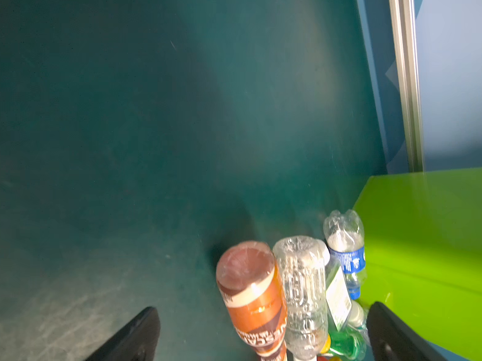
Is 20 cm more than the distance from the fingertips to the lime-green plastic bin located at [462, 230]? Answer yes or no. no
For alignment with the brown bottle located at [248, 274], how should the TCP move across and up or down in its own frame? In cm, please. left 1.0 / down 4.6
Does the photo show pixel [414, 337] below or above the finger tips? below
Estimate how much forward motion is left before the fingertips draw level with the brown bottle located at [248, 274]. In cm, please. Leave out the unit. 6.4
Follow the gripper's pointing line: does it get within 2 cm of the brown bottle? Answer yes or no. no
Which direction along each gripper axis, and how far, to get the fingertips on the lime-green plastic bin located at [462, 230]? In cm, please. right 28.9 / down 8.7 / forward 17.4
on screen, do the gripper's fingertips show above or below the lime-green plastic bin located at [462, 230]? below
